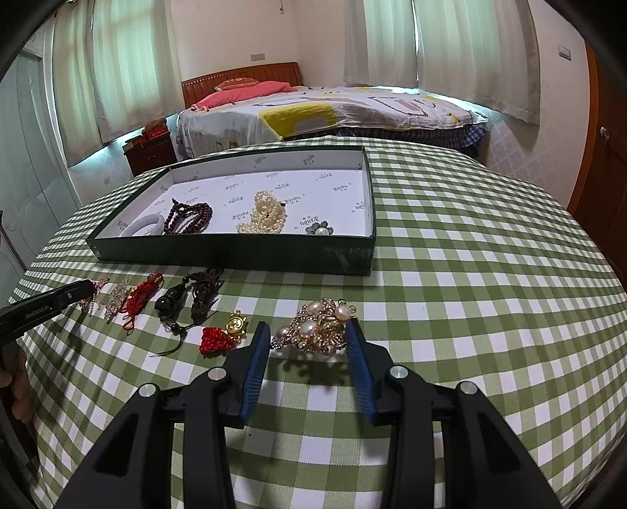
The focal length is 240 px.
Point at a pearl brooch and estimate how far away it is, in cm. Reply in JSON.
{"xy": [316, 329], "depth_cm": 11.6}
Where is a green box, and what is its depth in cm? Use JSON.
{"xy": [294, 251], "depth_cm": 15.9}
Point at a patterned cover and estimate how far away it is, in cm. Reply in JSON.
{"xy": [488, 287], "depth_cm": 14.4}
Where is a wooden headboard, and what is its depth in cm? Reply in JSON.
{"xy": [196, 89], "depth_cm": 167.9}
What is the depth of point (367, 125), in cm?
63.4
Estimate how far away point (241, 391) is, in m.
0.07
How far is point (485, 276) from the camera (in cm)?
15.3
